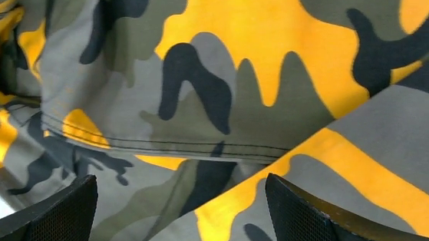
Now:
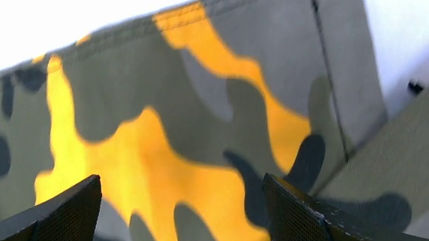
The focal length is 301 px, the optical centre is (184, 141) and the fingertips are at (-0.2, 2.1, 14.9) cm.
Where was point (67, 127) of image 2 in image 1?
out of view
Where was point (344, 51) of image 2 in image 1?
out of view
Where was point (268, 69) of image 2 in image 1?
out of view
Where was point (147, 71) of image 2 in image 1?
out of view
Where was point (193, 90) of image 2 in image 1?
out of view
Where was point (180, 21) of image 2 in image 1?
out of view
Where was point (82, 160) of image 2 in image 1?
[211, 7]
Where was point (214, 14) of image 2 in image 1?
out of view
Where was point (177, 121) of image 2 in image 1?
out of view
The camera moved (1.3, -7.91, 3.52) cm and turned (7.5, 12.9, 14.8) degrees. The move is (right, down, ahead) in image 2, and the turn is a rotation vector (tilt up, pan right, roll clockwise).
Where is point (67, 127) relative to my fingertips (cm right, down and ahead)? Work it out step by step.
In image 1: out of view, so can't triangulate
Depth ≈ 19.5 cm
Right of the camera = (x − centre x) × depth ÷ focal length = (67 − 184) × 19.5 ÷ 301 = -7.6 cm
Down from the camera = (y − centre y) × depth ÷ focal length = (127 − 141) × 19.5 ÷ 301 = -0.9 cm
Offset = (right, down, depth) − fingertips = (-7.6, -0.9, 19.5) − (-0.2, 2.1, 14.9) = (-7.4, -3.0, 4.6) cm
Between the fingers? no
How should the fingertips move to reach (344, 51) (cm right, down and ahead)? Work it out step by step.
In image 1: out of view, so can't triangulate
Depth ≈ 15.3 cm
Right of the camera = (x − centre x) × depth ÷ focal length = (344 − 184) × 15.3 ÷ 301 = 8.1 cm
Down from the camera = (y − centre y) × depth ÷ focal length = (51 − 141) × 15.3 ÷ 301 = -4.6 cm
Offset = (right, down, depth) − fingertips = (8.1, -4.6, 15.3) − (-0.2, 2.1, 14.9) = (8.3, -6.7, 0.4) cm
Between the fingers? no
